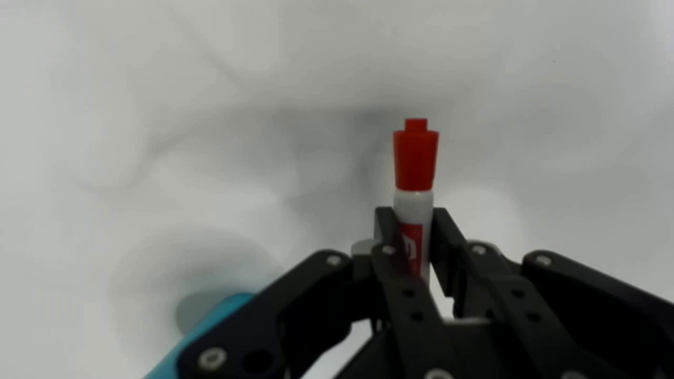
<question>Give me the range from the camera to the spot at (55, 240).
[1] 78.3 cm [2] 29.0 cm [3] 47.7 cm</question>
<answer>[2] 29.0 cm</answer>
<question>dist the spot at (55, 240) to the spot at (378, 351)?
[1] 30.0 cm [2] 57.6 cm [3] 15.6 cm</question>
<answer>[1] 30.0 cm</answer>
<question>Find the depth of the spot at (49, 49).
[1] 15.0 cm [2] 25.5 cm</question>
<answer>[2] 25.5 cm</answer>
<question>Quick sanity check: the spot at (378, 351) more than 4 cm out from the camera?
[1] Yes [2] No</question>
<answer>[1] Yes</answer>
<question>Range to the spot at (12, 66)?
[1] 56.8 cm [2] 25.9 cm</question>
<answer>[2] 25.9 cm</answer>
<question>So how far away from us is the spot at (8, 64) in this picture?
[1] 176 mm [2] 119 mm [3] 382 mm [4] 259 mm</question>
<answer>[4] 259 mm</answer>
